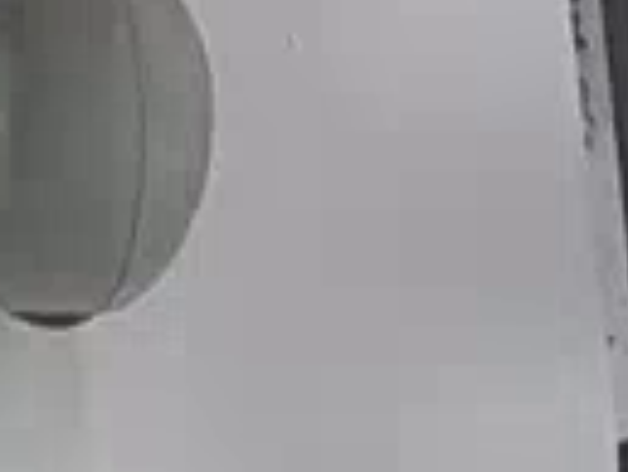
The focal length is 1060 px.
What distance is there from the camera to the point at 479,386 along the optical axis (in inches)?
15.67

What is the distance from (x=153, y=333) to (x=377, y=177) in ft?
0.380

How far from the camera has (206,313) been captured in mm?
286

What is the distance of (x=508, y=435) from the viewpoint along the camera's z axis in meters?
0.412

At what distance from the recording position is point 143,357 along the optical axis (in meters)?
0.267

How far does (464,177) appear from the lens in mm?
405

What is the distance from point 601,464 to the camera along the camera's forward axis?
0.474 meters

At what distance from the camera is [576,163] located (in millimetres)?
488

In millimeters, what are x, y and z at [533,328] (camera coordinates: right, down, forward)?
(82, 35, 438)

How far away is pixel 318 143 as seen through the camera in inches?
13.07

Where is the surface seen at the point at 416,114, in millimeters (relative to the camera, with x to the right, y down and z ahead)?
(34, -43, 381)

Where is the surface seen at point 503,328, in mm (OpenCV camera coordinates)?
(68, 34, 418)

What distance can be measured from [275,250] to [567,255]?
197 millimetres

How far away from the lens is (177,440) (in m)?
0.273
